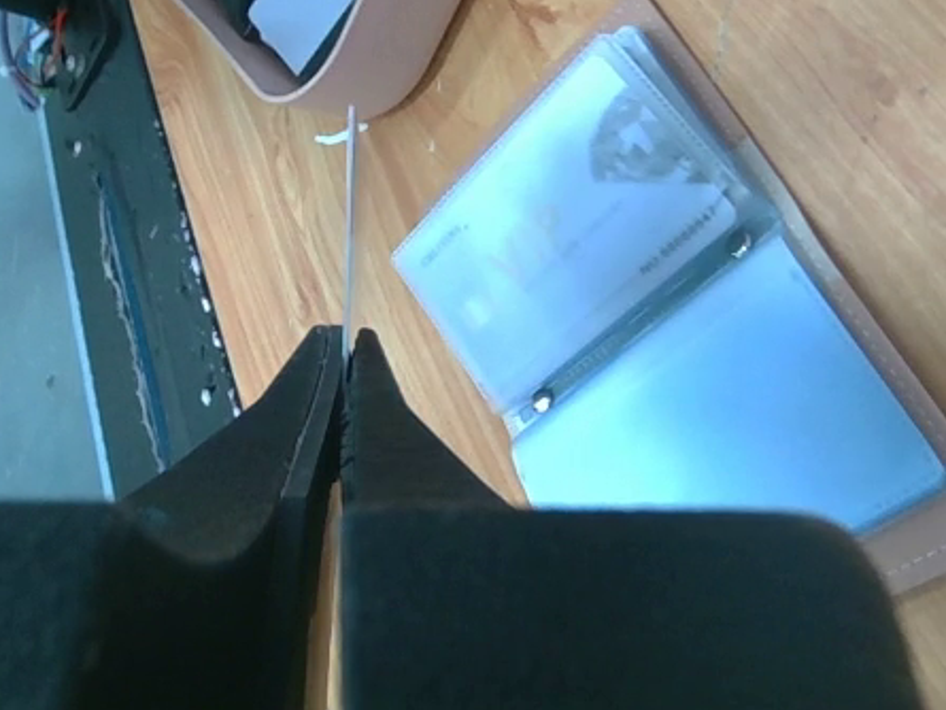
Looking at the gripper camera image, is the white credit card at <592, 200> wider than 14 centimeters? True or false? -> False.
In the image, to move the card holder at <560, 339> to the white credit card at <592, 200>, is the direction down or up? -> Up.
